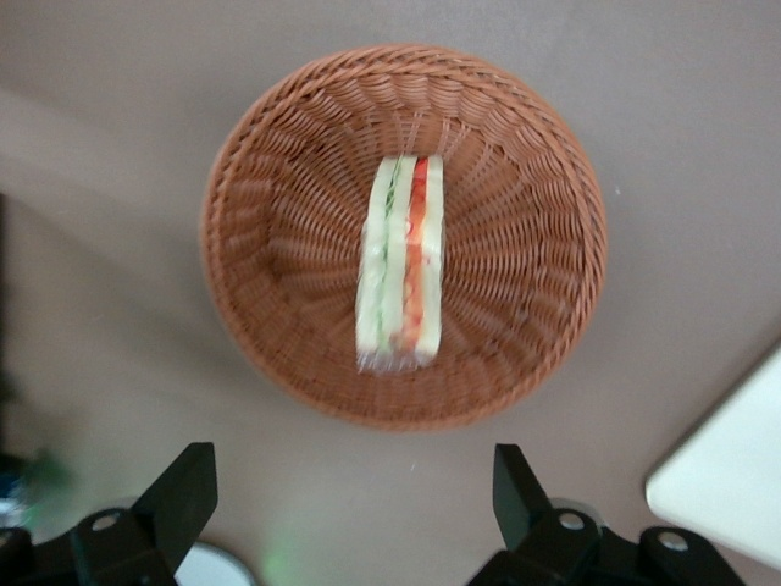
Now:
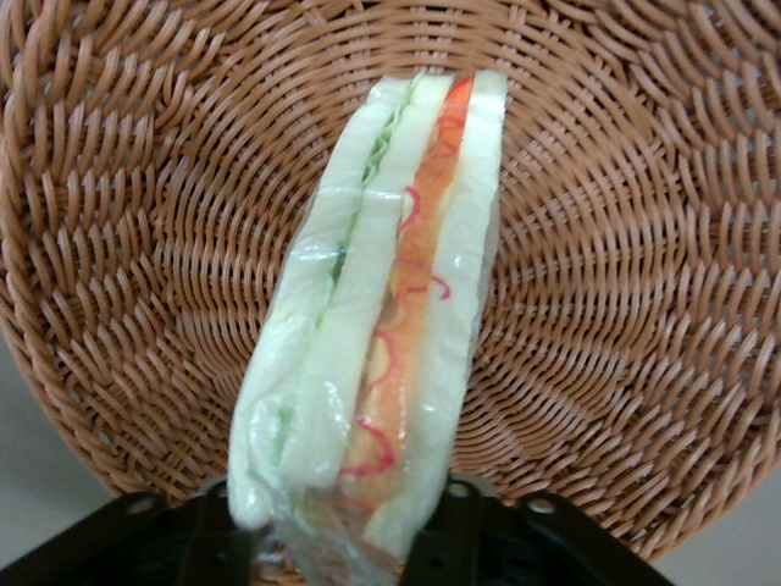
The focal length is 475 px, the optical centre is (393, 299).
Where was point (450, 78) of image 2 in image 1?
[416, 157]
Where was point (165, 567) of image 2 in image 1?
on the gripper
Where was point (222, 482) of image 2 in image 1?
on the gripper
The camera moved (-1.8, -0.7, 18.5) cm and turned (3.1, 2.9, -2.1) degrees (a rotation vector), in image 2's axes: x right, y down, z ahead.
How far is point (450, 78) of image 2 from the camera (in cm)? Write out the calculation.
Match in image 1: (416, 157)
Lens distortion: small
Without the rotation = (416, 157) rotated by (-3.1, -2.9, 2.1) degrees = (396, 185)
Parallax in y = 185 - 78 = 107 px
Pixels from centre = 185 - 299 = -114 px
Depth = (focal length * move down - pixels from centre * move ahead) / parallax = (475 * (-0.7) - (-114) * 18.5) / 107 = (-332.5 - (-2109)) / 107 = 1776.5 / 107 = 16.6 cm
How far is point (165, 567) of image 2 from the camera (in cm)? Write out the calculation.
Match in image 1: it moves with the camera, so can't triangulate
Estimated depth: about 10.3 cm
